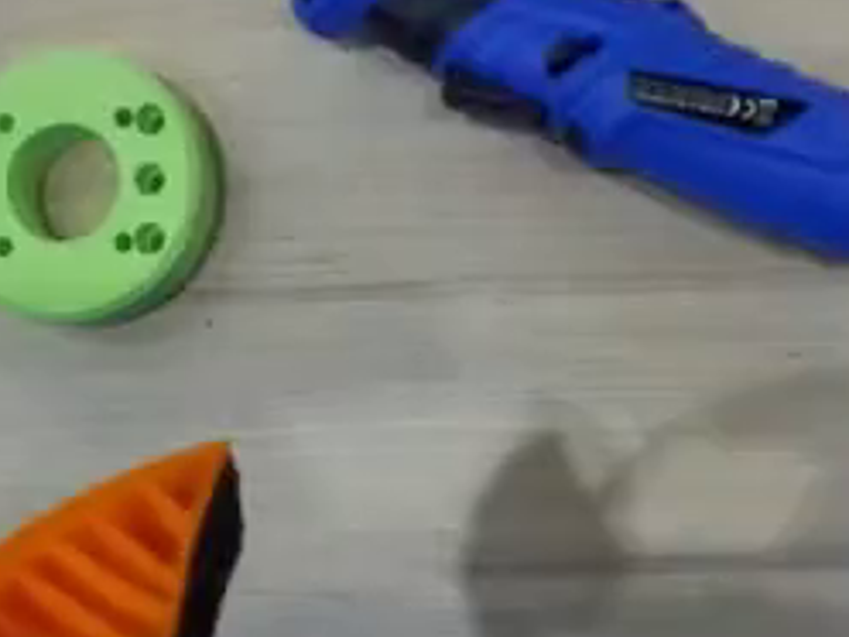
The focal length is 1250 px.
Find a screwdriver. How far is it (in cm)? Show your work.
Position in the image: (576, 63)
Edge pixels: (628, 173), (694, 12)
Size in pixels = sqrt((694 - 628)^2 + (173 - 12)^2) = 174 px
Actual size ≈ 5.1 cm
Depth = focal length * actual size / size in pixels = 1250 * 5.1 / 174 = 36.6 cm
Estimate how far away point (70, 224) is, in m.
0.418
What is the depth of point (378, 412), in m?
0.407
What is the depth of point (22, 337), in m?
0.421
